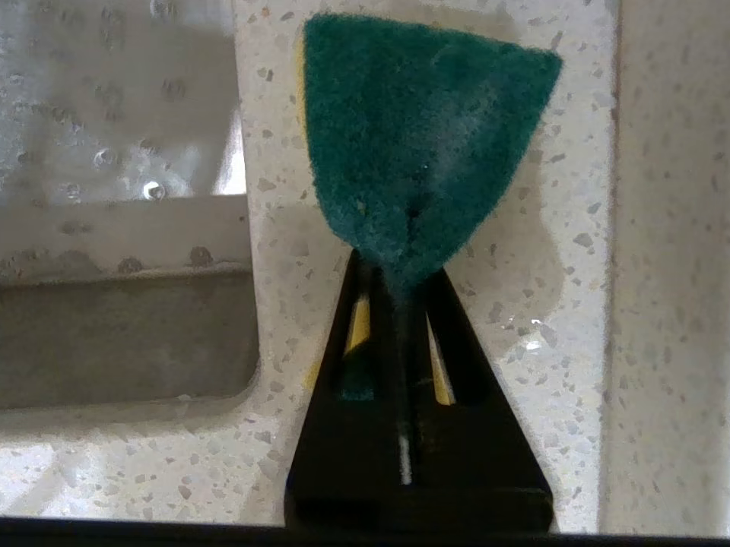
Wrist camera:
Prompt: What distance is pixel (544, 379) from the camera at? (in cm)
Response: 14.6 centimeters

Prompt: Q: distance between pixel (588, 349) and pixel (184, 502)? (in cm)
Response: 12.5 centimeters

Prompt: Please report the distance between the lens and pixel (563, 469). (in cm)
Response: 14.6 centimeters

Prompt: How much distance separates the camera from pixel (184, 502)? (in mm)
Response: 135 millimeters

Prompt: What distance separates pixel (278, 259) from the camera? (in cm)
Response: 12.8 centimeters

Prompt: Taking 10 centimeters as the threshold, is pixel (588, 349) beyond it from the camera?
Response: yes

